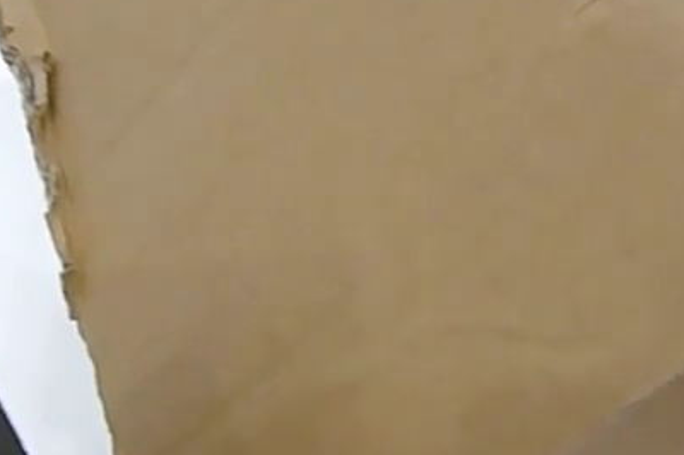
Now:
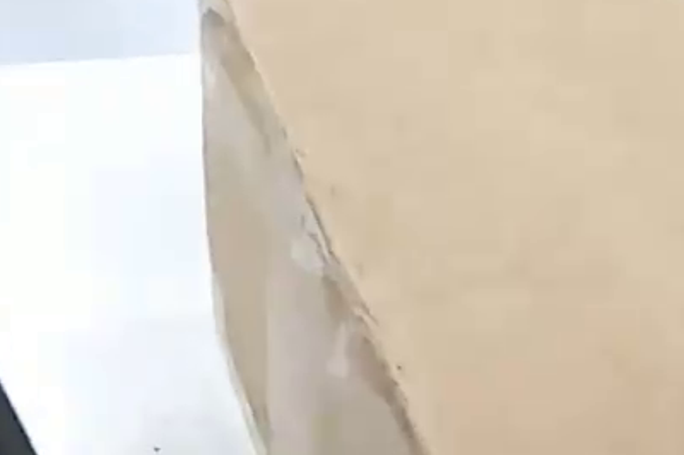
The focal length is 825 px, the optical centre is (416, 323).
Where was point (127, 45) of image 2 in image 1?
out of view
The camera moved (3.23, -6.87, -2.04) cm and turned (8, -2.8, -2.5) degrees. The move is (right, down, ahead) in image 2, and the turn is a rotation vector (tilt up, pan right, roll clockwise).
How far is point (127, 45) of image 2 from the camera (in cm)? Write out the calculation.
In image 1: out of view, so can't triangulate
Depth by eye: about 165.7 cm
